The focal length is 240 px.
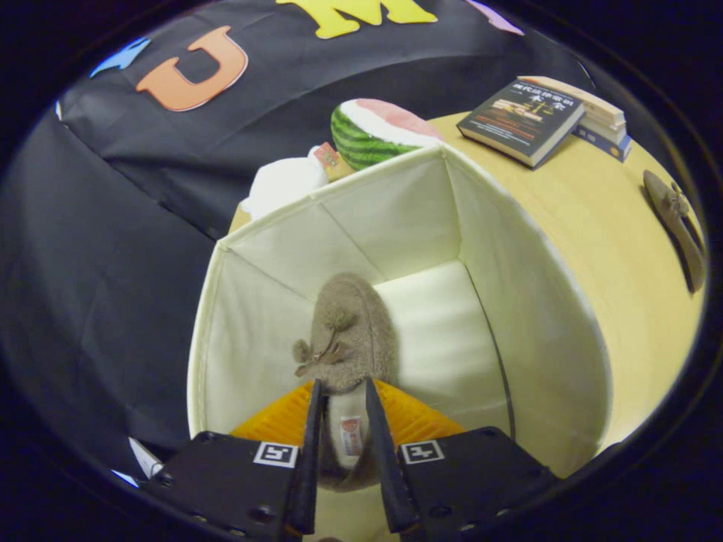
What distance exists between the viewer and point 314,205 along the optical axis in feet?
0.522

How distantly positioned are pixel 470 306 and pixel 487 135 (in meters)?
0.343

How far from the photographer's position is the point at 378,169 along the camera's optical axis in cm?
13.8

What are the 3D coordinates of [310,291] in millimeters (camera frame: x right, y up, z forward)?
(-53, -25, 251)

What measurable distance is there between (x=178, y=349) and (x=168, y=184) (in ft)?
2.135

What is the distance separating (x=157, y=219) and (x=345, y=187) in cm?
81.6

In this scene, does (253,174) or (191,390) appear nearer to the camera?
(191,390)

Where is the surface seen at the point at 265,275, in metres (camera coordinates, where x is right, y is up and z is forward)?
(-0.089, -0.005, 0.213)

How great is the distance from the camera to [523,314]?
4.17 inches

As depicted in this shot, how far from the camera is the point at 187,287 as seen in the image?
0.690m

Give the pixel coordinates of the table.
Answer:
(597,219)

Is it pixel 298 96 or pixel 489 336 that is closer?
pixel 489 336

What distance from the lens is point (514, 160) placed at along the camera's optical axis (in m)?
0.316

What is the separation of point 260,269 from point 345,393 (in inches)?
5.62

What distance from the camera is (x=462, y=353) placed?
19.0cm

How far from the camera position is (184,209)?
66.5 cm

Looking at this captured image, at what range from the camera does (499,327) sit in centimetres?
16.0

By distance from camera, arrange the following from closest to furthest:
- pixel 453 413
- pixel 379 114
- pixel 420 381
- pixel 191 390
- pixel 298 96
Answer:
pixel 191 390, pixel 453 413, pixel 420 381, pixel 379 114, pixel 298 96

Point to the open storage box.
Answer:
(529, 300)
